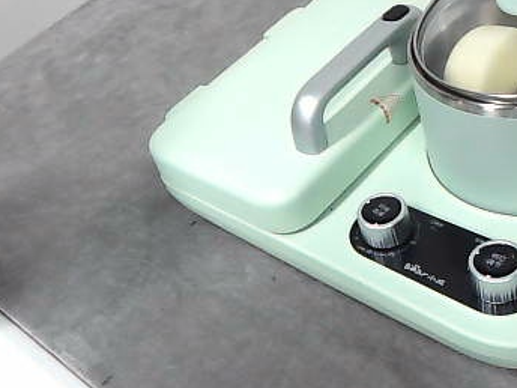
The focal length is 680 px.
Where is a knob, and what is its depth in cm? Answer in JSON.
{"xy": [385, 223], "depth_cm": 42.8}
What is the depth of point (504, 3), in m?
0.385
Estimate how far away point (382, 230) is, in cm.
42.8
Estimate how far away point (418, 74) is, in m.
0.411
